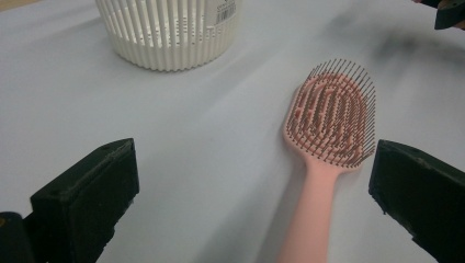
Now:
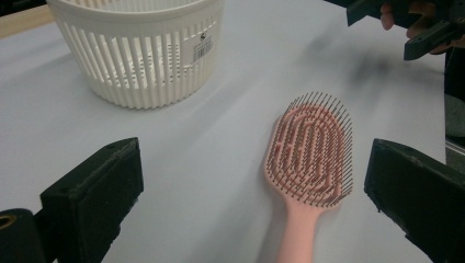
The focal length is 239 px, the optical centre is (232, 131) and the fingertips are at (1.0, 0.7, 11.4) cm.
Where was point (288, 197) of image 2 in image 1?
[308, 155]
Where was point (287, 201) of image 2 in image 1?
[307, 158]
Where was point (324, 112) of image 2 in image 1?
[346, 80]
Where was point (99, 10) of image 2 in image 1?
out of view
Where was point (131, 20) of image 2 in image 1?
out of view
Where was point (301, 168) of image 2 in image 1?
[321, 131]
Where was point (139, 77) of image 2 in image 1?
[163, 37]
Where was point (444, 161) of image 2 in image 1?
out of view
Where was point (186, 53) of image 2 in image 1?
[211, 12]
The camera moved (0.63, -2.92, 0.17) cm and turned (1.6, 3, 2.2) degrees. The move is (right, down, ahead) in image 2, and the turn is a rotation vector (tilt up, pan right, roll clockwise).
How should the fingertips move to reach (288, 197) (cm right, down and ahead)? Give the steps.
Same point in image 1: (308, 155)
Lens distortion: small
With the camera's turn undone = (308, 155) rotated by (-1.6, -3, -2.2) degrees = (296, 159)
Disparity in y = 159 - 197 = -38 px
Pixels from centre = 159 - 131 = 28 px
Depth = (focal length * move down - pixels from centre * move ahead) / disparity = (239 * (-2.92) - 28 * 0.17) / (-38) = (-697.88 - 4.76) / (-38) = -702.64 / (-38) = 18.5 cm
Right of the camera = (x - centre x) * depth / focal length = (288 - 232) * 18.5 / 239 = 4.3 cm
Down from the camera = (y - centre y) * depth / focal length = (197 - 131) * 18.5 / 239 = 5.1 cm
From the fingertips = (right, down, depth) - fingertips = (4.3, 5.1, 18.5) - (1.0, 0.7, 11.4) = (3.3, 4.4, 7.1) cm
Between the fingers? no
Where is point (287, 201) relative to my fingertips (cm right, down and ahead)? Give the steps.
Same point in image 1: (307, 158)
Lens distortion: small
With the camera's turn undone = (307, 158) rotated by (-1.6, -3, -2.2) degrees = (295, 162)
Disparity in y = 162 - 201 = -39 px
Pixels from centre = 162 - 131 = 31 px
Depth = (focal length * move down - pixels from centre * move ahead) / disparity = (239 * (-2.92) - 31 * 0.17) / (-39) = (-697.88 - 5.27) / (-39) = -703.15 / (-39) = 18.0 cm
Right of the camera = (x - centre x) * depth / focal length = (287 - 232) * 18.0 / 239 = 4.1 cm
Down from the camera = (y - centre y) * depth / focal length = (201 - 131) * 18.0 / 239 = 5.3 cm
From the fingertips = (right, down, depth) - fingertips = (4.1, 5.3, 18.0) - (1.0, 0.7, 11.4) = (3.1, 4.6, 6.6) cm
Between the fingers? no
